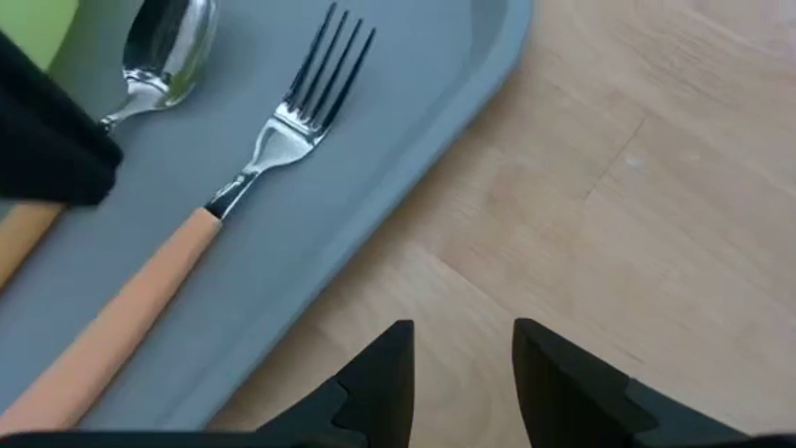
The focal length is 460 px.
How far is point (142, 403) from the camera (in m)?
0.166
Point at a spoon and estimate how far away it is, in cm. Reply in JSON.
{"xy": [169, 36], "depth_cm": 18.1}
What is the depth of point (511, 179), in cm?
17.0
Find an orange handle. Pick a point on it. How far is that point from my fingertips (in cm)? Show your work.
Where the fingertips would meet: at (461, 337), depth ≈ 10.9 cm
Orange handle: at (66, 390), depth ≈ 16.0 cm
Forward = object depth − fingertip depth = 16.0 − 10.9 = 5.1 cm
Right of the fingertips ≈ -13.4 cm
Down from the fingertips ≈ 2.8 cm
Straight-line distance = √(forward² + right² + down²) = √(5.1² + (-13.4)² + 2.8²) = 14.6 cm
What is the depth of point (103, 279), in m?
0.179
